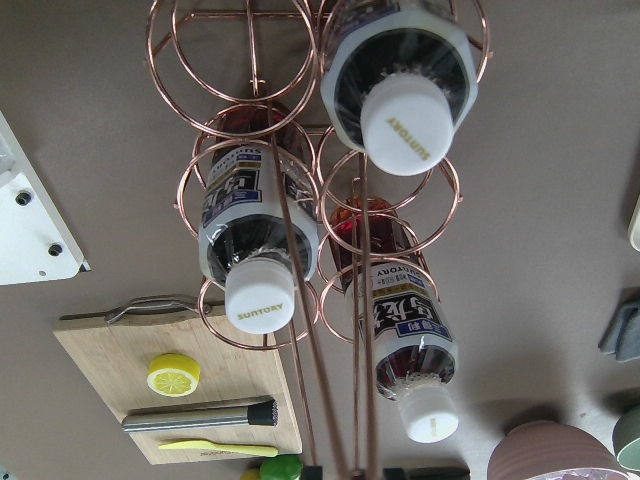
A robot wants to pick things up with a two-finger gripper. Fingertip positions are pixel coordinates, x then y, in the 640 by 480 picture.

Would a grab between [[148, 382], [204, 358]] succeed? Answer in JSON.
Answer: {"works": true}

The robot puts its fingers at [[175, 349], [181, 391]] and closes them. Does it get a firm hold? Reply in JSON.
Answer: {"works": true}

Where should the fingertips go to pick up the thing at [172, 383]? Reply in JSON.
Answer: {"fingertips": [[140, 365], [208, 376]]}

